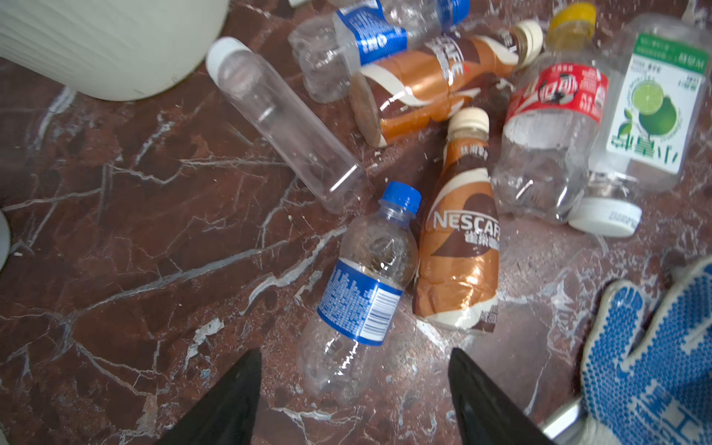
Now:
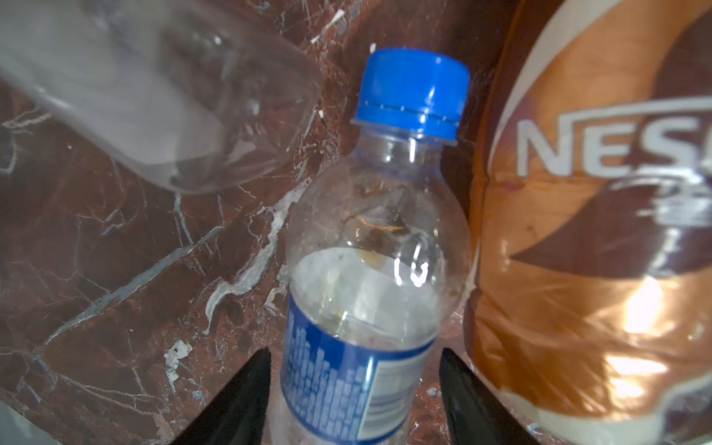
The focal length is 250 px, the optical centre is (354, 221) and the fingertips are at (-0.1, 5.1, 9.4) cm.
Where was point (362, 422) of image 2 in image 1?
[364, 324]
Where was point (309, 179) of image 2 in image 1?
[344, 225]
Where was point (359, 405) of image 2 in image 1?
[365, 311]
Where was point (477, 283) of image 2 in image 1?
[419, 273]
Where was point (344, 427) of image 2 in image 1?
[355, 325]
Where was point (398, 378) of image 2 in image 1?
[385, 303]
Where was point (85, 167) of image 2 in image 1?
[218, 192]
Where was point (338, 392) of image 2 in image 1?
[358, 303]
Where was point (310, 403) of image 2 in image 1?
[341, 312]
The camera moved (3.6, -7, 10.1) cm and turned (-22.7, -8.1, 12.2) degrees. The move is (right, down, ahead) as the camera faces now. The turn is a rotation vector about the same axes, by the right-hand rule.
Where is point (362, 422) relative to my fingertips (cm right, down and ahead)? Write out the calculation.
Same point in image 1: (364, 324)
Lens distortion: small
Corrected for the turn = (364, 324) rotated by (22.7, 8.1, -12.2) degrees = (408, 213)
Disparity in y = 213 - 422 = -209 px
Pixels from centre = 213 - 221 = -8 px
Depth = (focal length * move down - pixels from centre * move ahead) / disparity = (250 * (-7) - (-8) * 10.1) / (-209) = (-1750 - (-80.8)) / (-209) = -1669.2 / (-209) = 8.0 cm
Right of the camera ~ 0.2 cm
Down from the camera ~ 6.0 cm
From the fingertips = (right, down, depth) - fingertips = (0.2, 6.0, 8.0) - (-0.1, 5.1, 9.4) = (0.3, 0.9, -1.4) cm
Is that point where the fingertips would close? yes
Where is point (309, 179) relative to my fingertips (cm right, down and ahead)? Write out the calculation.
Same point in image 1: (344, 225)
Lens distortion: small
Corrected for the turn = (344, 225) rotated by (22.7, 8.1, -12.2) degrees = (370, 120)
Disparity in x = 370 - 309 = 61 px
Pixels from centre = 370 - 354 = 16 px
Depth = (focal length * move right - pixels from centre * move ahead) / disparity = (250 * 3.6 - 16 * 10.1) / 61 = (900 - 161.6) / 61 = 738.4 / 61 = 12.1 cm
Right of the camera = (x - centre x) * depth / focal length = (309 - 354) * 12.1 / 250 = -2.2 cm
Down from the camera = (y - centre y) * depth / focal length = (179 - 221) * 12.1 / 250 = -2.0 cm
From the fingertips = (right, down, depth) - fingertips = (-2.2, -2.0, 12.1) - (-0.1, 5.1, 9.4) = (-2.1, -7.1, 2.7) cm
Is that point where the fingertips would close? no
